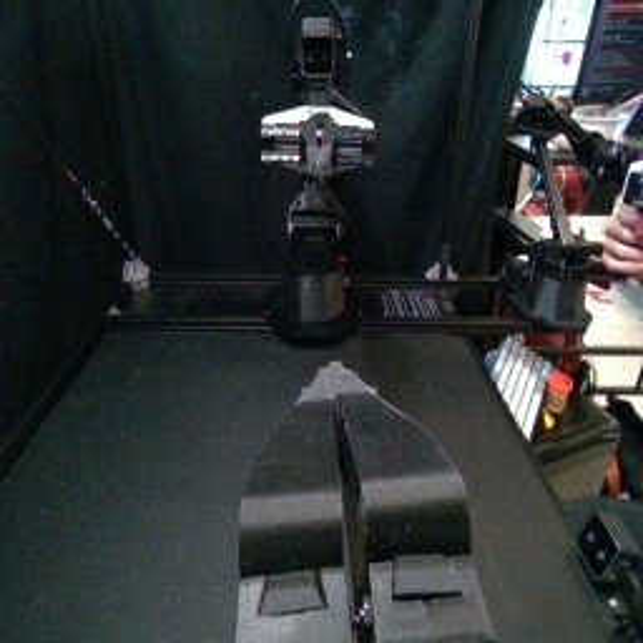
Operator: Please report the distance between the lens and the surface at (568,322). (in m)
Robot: 0.761
